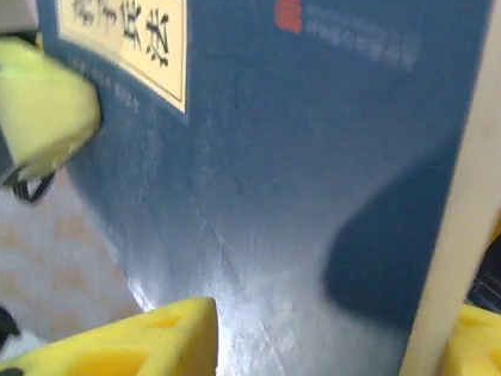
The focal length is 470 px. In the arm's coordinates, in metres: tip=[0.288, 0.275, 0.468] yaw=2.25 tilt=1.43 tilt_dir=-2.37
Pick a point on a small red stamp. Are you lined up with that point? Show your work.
Small red stamp: at (288, 12)
Spot straight below the gripper: (318, 318)
Offset right in the picture ~ 0.026 m (as if seen from straight overhead; perspective puts the point's pixel left of the landing spot)
Offset up in the picture ~ 0.021 m
Picture right, in the arm's axes = (cos(yaw), sin(yaw)) = (cos(2.25), sin(2.25)) = (-0.628, 0.778)
Picture up, in the arm's axes = (-sin(yaw), cos(yaw)) = (-0.778, -0.628)
Move = offset right * picture right + offset up * picture up = 0.026 * (-0.628, 0.778) + 0.021 * (-0.778, -0.628) = (-0.033, 0.007) m
New position = tip + move = (0.288, 0.275) + (-0.033, 0.007) = (0.255, 0.282) m
Distance to move = sqrt((-0.033)**2 + 0.007**2) = 0.034 m
Lined up (within 0.02 m)? 0.034 >= 0.02, so no
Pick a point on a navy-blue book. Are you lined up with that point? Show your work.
Navy-blue book: at (288, 171)
Spot straight below the gripper: (318, 318)
Offset right in the picture ~ 0.011 m (as if seen from straight overhead; perspective puts the point's pixel left of the landing spot)
Offset up in the picture ~ 0.012 m
Picture right, in the arm's axes = (cos(yaw), sin(yaw)) = (cos(2.25), sin(2.25)) = (-0.628, 0.778)
Picture up, in the arm's axes = (-sin(yaw), cos(yaw)) = (-0.778, -0.628)
Move = offset right * picture right + offset up * picture up = 0.011 * (-0.628, 0.778) + 0.012 * (-0.778, -0.628) = (-0.016, 0.001) m
New position = tip + move = (0.288, 0.275) + (-0.016, 0.001) = (0.272, 0.276) m
Distance to move = sqrt((-0.016)**2 + 0.001**2) = 0.016 m
Lined up (within 0.02 m)? 0.016 < 0.02, so yes
